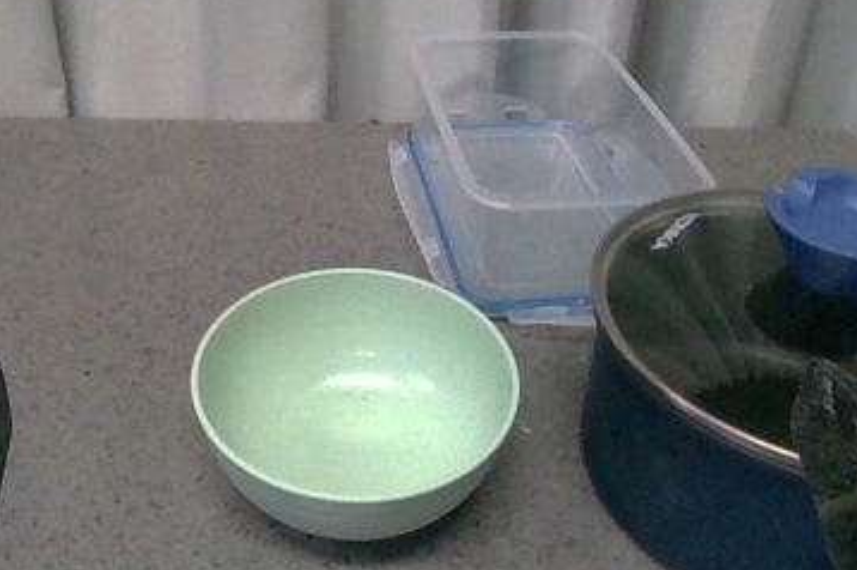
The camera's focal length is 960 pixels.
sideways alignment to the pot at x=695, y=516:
right by 0.136m
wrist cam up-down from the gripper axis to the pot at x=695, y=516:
down by 0.217m
